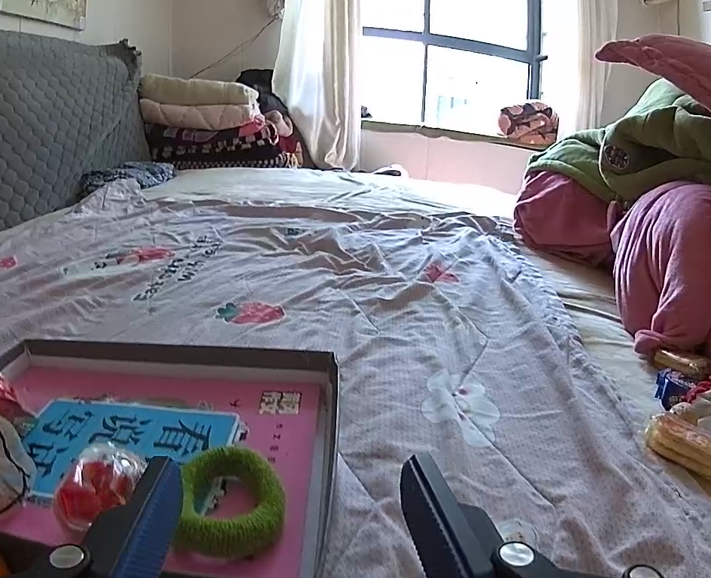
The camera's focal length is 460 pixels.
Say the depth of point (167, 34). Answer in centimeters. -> 237.3
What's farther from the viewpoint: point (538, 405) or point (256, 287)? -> point (256, 287)
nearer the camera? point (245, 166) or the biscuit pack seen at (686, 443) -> biscuit pack seen at (686, 443)
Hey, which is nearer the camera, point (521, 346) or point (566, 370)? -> point (566, 370)
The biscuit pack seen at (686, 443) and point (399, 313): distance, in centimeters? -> 34.4
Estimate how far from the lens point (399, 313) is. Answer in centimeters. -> 53.7
